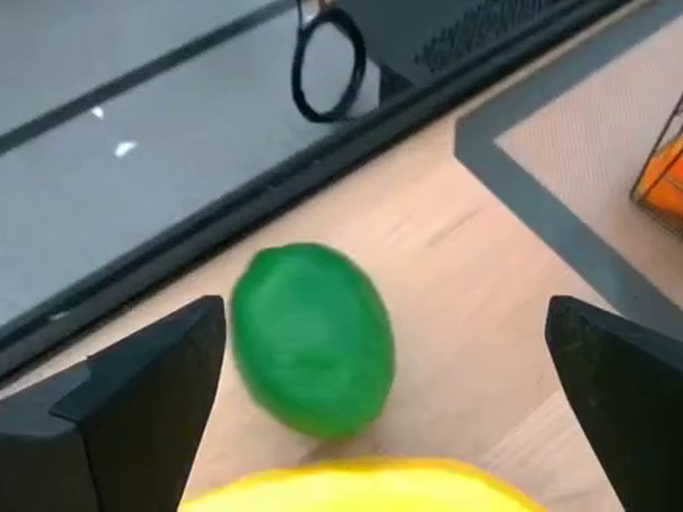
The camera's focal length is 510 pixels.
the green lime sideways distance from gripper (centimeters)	2 to the left
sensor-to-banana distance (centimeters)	19
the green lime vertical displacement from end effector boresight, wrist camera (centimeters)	5 down
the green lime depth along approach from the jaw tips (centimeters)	7
